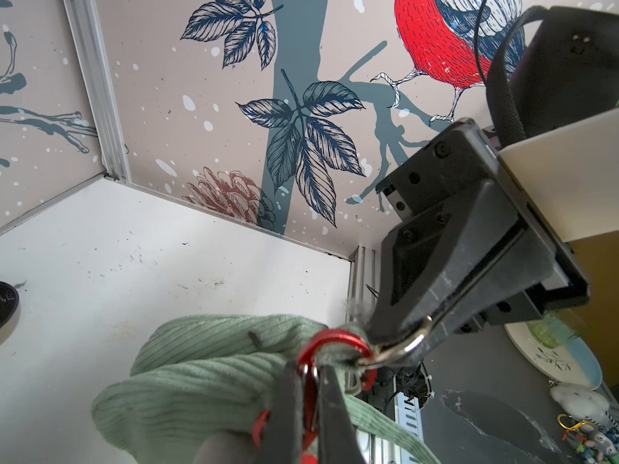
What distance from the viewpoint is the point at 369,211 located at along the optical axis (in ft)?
2.229

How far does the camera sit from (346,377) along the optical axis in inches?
3.82

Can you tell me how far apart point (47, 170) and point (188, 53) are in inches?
17.00

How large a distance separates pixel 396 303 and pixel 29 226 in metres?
0.755

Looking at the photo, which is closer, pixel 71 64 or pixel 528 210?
pixel 528 210

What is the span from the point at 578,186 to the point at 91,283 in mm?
650

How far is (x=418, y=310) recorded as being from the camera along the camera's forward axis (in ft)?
0.302

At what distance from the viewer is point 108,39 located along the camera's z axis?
0.571 meters

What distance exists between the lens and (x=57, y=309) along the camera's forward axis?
0.439 metres

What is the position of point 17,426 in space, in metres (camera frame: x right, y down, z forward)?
(-0.365, 0.228, 0.331)

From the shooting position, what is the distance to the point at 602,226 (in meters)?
0.111

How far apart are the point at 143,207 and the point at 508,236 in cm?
74.9

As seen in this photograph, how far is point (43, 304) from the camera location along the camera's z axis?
17.32 inches

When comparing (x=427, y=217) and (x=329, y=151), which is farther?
(x=329, y=151)

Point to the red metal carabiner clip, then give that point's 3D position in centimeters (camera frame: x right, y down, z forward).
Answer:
(334, 336), at (0.9, 3.5, 9.5)

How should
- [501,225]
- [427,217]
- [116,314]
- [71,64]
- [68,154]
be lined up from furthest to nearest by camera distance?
[68,154], [71,64], [116,314], [427,217], [501,225]

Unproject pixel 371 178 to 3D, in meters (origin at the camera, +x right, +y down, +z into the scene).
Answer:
(0.151, -0.121, 0.629)

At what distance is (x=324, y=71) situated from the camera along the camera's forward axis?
0.520 metres
